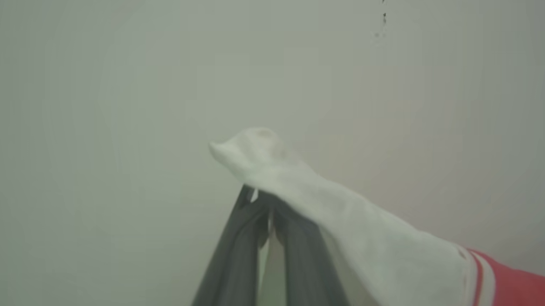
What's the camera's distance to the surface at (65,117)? 26.9 centimetres.
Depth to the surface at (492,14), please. 28.7 centimetres.
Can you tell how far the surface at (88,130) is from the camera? 27.1 centimetres.
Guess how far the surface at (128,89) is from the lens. 27.0 centimetres.
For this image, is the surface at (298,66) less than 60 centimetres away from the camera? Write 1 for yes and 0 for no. 1
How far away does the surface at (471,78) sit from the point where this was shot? 29.1 centimetres.
